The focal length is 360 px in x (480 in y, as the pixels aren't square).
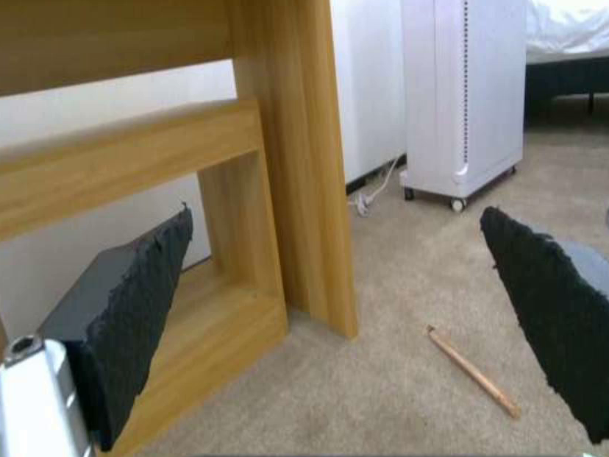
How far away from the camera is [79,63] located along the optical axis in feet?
2.492

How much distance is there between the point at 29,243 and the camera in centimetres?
99.1

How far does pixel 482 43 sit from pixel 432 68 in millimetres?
185

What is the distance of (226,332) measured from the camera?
87.4 centimetres

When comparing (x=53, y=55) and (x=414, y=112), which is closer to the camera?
(x=53, y=55)

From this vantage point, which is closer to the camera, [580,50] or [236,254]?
[236,254]

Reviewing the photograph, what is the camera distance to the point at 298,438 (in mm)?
707

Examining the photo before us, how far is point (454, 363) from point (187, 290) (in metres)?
0.737

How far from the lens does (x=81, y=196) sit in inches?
24.65

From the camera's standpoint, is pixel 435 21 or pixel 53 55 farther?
pixel 435 21

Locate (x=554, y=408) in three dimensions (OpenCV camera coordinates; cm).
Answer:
(46.4, 25.0, 65.3)

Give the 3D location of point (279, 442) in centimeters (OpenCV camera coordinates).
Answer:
(-5.0, 31.6, 70.9)

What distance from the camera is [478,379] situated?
726 millimetres

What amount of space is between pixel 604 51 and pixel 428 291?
1706mm

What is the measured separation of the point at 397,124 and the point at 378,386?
1.479m

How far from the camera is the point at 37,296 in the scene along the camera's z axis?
102.1 cm

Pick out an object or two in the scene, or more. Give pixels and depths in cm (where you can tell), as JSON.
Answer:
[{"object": "beige carpet", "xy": [398, 378], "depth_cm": 78.0}, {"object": "wooden stick", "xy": [474, 371], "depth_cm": 73.8}, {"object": "white wheeled appliance", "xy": [464, 69], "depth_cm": 125.7}, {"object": "light wooden desk leg", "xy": [296, 135], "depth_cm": 86.0}, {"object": "cable", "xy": [362, 204]}]

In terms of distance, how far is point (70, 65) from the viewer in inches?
29.49
